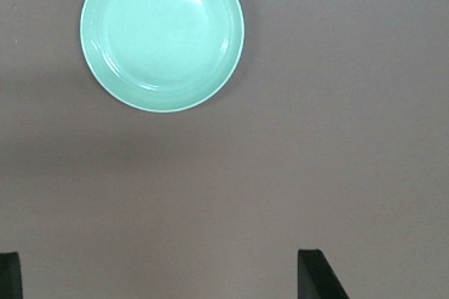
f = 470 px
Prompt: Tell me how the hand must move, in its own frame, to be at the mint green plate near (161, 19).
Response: left by 0.021 metres, up by 0.096 metres and forward by 0.435 metres

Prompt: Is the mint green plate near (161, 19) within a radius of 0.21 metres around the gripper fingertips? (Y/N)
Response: N

